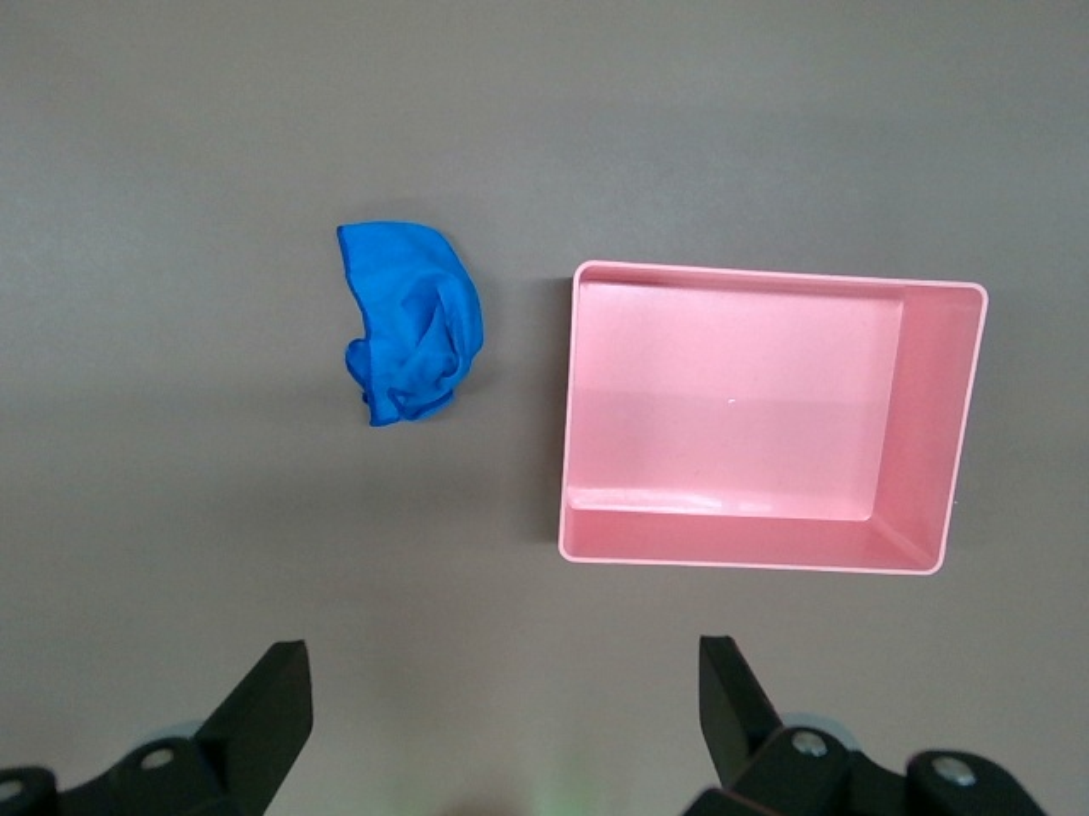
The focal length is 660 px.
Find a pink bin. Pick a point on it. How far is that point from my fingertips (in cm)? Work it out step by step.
Where the fingertips would meet: pixel (505, 650), depth ≈ 16.4 cm
Pink bin: pixel (766, 417), depth ≈ 62.3 cm
Forward = object depth − fingertip depth = 62.3 − 16.4 = 45.9 cm
Right of the fingertips ≈ 21.7 cm
Down from the fingertips ≈ -5.3 cm
Straight-line distance = √(forward² + right² + down²) = √(45.9² + 21.7² + (-5.3)²) = 51.0 cm
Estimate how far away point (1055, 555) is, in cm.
65.5
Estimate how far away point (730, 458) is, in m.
0.630
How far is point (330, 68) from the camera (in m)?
0.562
